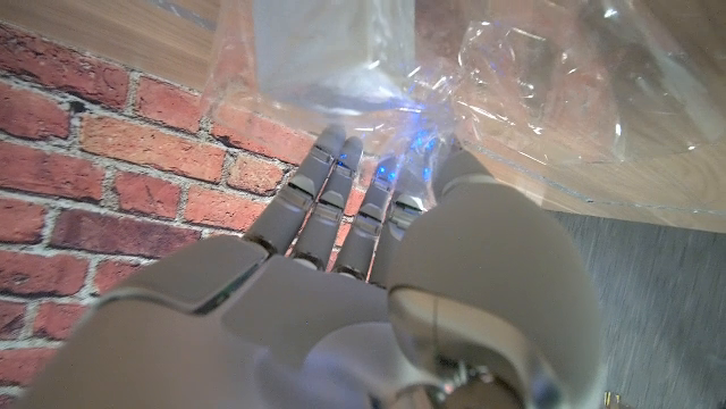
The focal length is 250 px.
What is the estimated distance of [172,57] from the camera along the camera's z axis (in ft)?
0.97

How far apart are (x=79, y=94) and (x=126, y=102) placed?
0.05 meters

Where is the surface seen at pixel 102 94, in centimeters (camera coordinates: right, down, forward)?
(-38.9, -16.0, 37.0)

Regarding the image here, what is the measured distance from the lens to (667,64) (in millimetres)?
132

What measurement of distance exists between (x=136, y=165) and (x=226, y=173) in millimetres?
123

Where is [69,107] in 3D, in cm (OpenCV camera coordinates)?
(-42.1, -13.8, 35.7)

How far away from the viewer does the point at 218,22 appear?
0.637 feet

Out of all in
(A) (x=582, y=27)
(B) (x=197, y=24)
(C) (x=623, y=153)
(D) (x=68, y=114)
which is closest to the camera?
(A) (x=582, y=27)

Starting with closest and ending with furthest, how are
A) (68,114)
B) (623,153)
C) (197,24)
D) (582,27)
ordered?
(582,27) → (197,24) → (623,153) → (68,114)

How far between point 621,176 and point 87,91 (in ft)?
2.43

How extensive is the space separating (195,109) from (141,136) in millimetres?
87

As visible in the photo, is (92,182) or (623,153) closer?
(623,153)

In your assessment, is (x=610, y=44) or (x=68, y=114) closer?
(x=610, y=44)

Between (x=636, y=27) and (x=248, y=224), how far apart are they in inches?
20.29

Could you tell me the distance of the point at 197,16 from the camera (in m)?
0.20

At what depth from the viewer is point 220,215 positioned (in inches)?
18.00

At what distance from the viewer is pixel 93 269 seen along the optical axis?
394 millimetres

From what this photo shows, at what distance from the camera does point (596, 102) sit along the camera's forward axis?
0.18 m

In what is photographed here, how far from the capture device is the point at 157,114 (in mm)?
397

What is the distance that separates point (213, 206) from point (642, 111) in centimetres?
54.5

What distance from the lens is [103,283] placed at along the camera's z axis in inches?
15.83

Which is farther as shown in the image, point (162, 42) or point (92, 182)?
point (92, 182)

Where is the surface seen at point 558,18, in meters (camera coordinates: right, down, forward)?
(0.090, -0.085, 0.119)
